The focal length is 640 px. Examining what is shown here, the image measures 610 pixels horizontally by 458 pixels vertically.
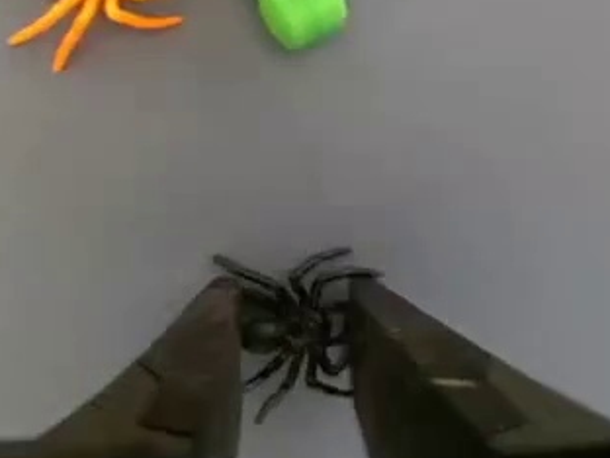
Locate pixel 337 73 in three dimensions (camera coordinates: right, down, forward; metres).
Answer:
(0.005, -0.026, 0.107)

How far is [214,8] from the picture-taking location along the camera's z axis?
0.332 feet

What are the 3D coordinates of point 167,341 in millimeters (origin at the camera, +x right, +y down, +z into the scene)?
(-18, 14, 79)

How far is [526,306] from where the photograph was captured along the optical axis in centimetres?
11.9

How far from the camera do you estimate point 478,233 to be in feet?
0.379

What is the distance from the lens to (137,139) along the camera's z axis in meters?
0.102

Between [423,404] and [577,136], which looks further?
[577,136]

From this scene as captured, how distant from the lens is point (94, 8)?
0.095 metres

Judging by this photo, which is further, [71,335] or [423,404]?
[71,335]

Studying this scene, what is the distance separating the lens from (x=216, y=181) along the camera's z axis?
0.346 feet

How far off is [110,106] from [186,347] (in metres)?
0.045

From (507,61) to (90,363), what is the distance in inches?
3.46

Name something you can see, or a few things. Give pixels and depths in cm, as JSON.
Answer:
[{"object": "black spider", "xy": [292, 325], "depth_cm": 10.8}]

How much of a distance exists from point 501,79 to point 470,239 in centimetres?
2.8

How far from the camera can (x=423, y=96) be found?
11.0 cm

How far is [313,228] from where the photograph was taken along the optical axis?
0.361 feet

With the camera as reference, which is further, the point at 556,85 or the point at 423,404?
the point at 556,85
